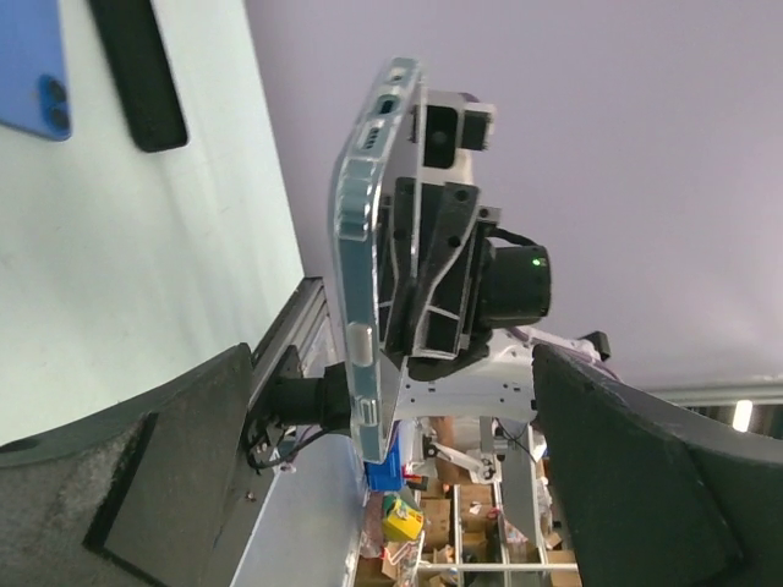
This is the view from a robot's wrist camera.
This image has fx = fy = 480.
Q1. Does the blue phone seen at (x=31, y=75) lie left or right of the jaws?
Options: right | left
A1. left

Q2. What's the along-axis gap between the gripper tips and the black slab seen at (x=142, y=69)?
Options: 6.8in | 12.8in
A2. 12.8in

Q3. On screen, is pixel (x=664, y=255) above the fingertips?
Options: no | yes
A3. yes

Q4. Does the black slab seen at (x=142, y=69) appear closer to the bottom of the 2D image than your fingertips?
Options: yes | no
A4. no

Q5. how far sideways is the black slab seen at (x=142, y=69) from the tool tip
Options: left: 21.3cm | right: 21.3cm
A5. left: 21.3cm

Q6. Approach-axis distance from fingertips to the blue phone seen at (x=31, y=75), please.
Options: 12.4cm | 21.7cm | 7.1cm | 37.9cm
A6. 21.7cm

